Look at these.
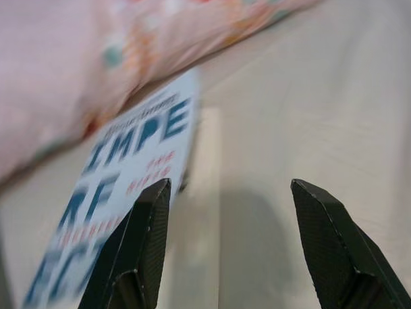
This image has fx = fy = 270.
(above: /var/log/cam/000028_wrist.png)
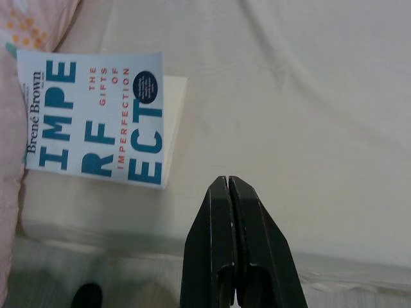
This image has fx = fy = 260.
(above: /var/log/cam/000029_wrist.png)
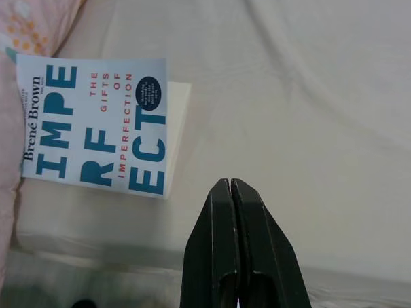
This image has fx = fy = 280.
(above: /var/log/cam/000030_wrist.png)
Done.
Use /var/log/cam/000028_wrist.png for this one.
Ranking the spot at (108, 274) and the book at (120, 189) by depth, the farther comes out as the book at (120, 189).
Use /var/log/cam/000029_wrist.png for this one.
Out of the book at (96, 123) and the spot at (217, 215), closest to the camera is the spot at (217, 215).
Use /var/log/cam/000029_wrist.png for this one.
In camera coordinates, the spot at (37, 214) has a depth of 322 millimeters.
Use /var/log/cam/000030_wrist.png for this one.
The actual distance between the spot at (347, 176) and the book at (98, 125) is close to 291 millimeters.
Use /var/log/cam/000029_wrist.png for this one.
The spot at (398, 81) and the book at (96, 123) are 401 millimeters apart.
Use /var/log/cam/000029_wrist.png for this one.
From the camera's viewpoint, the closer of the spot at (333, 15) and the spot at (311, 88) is the spot at (311, 88).
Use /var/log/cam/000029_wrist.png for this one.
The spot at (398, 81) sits 349 millimeters from the camera.
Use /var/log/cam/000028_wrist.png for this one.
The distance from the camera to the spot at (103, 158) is 273 millimeters.
